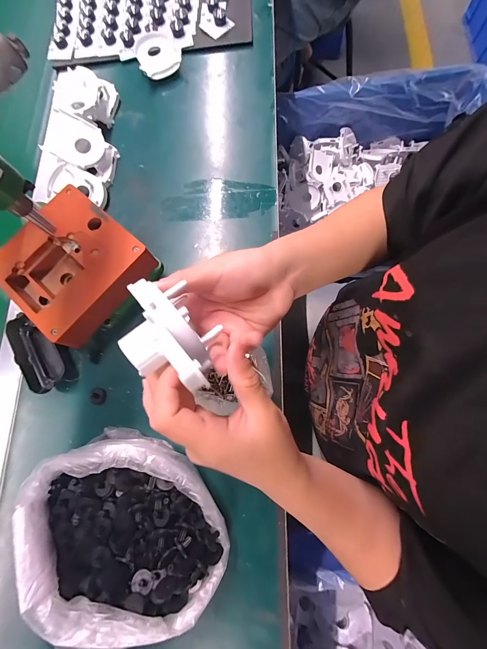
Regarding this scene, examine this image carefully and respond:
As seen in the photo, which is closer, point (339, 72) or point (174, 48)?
point (174, 48)

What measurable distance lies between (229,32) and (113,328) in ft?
1.79

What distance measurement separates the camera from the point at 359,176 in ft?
2.40

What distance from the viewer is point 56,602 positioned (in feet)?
0.82

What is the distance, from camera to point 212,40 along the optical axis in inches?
19.42

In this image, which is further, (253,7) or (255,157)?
(253,7)

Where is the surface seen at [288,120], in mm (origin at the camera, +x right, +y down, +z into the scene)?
(107, -489, 689)

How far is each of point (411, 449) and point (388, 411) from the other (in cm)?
3.0

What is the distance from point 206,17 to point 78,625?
83.4cm

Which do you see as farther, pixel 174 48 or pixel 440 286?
pixel 174 48

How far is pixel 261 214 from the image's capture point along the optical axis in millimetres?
414

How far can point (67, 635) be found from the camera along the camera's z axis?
0.24 metres

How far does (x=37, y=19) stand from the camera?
3.881 ft

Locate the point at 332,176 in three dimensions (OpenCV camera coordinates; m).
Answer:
(0.221, -0.370, 0.716)

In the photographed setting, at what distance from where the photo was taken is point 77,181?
0.42 metres

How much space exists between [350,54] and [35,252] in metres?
1.58

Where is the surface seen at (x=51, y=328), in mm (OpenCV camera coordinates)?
(-216, 4, 324)

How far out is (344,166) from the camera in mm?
739

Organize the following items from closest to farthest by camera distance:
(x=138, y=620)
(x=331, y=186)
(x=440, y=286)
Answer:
(x=440, y=286)
(x=138, y=620)
(x=331, y=186)

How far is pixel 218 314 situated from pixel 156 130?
39.3 cm

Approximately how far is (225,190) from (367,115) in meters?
0.50

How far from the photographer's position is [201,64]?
0.48 meters

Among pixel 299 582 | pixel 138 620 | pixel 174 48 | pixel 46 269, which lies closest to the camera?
pixel 138 620
